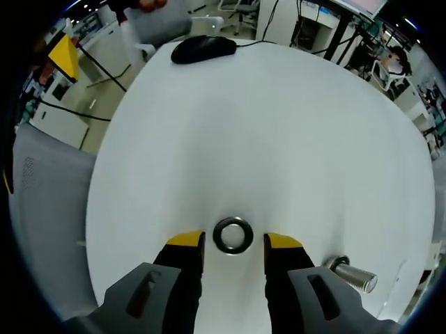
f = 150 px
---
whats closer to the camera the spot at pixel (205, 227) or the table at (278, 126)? The spot at pixel (205, 227), I think.
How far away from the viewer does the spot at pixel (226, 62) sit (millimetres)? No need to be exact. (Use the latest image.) 184 millimeters, roughly.
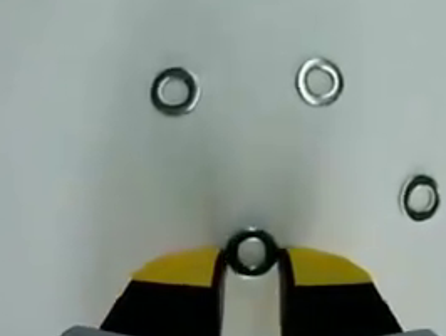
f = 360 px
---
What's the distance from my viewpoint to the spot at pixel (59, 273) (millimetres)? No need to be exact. Around 132 millimeters.
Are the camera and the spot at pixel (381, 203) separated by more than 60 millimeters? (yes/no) yes
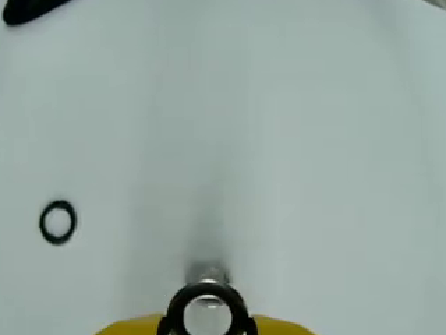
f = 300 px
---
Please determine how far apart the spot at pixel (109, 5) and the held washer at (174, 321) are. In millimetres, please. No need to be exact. Looks like 306 millimeters.
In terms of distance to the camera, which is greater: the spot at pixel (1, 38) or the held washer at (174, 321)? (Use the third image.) The spot at pixel (1, 38) is the more distant one.
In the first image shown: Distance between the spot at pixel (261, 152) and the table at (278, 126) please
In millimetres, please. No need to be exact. Just about 39 millimeters.
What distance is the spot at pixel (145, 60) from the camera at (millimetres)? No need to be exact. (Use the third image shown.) Estimated at 247 millimeters.
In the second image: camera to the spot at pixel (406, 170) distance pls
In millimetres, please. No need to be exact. Maybe 128 millimeters.
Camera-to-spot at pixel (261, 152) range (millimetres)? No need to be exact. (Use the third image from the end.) It's roughly 143 millimeters from the lens.
